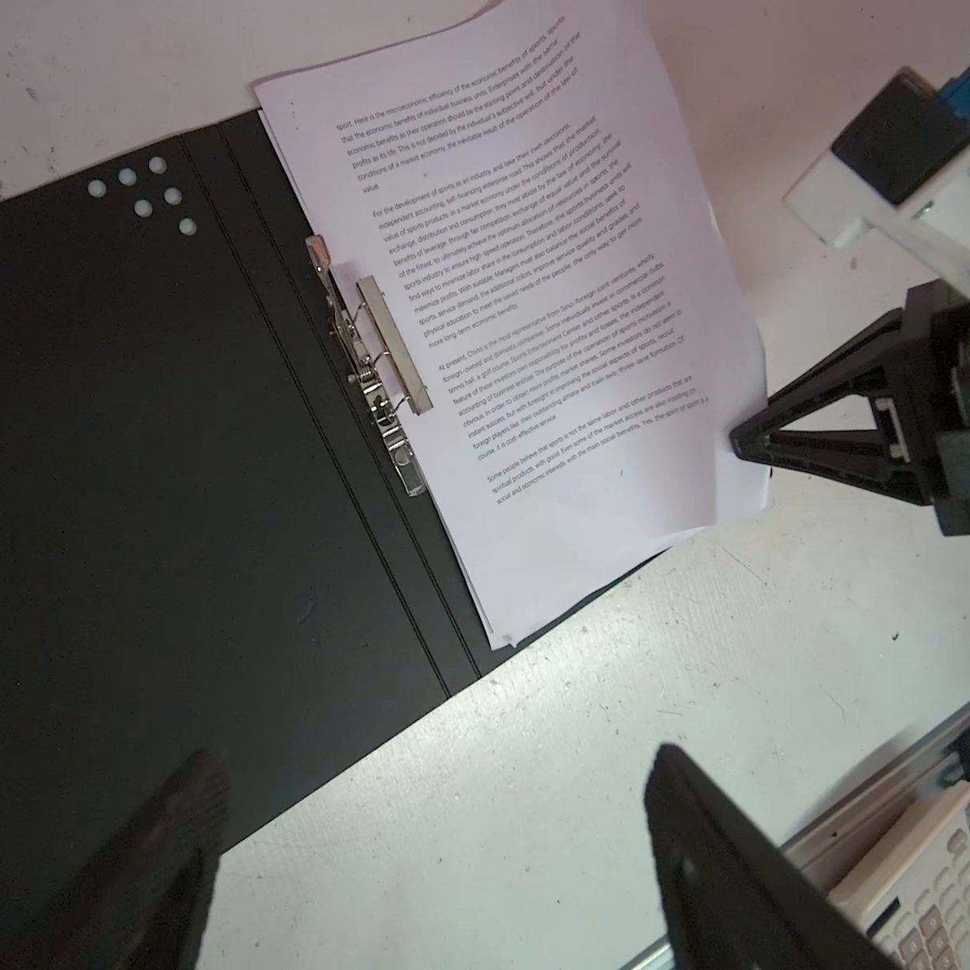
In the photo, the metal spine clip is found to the left of the gripper.
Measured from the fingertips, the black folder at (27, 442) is 25 centimetres away.
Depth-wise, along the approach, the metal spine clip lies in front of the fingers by 22 centimetres.
